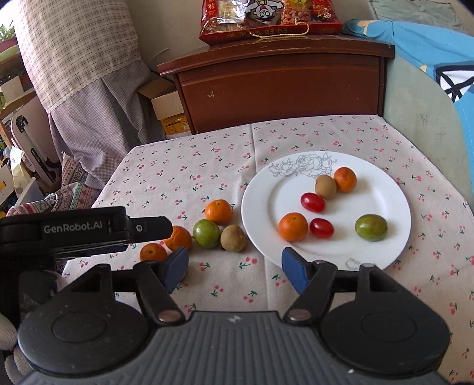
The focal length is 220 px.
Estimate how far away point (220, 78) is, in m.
0.40
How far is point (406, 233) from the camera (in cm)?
17.7
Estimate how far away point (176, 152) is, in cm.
41.8
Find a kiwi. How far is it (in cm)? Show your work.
Position in the image: (233, 237)
Opposite edges: (233, 224), (233, 251)
Apparent size = 251 - 224 = 27 px
Physical size: about 2.8 cm
Distance = focal length * physical size / apparent size = 220 * 2.8 / 27 = 22.8 cm
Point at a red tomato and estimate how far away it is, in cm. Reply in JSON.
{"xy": [321, 227], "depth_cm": 20.6}
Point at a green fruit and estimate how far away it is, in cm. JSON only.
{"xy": [371, 226], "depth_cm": 18.4}
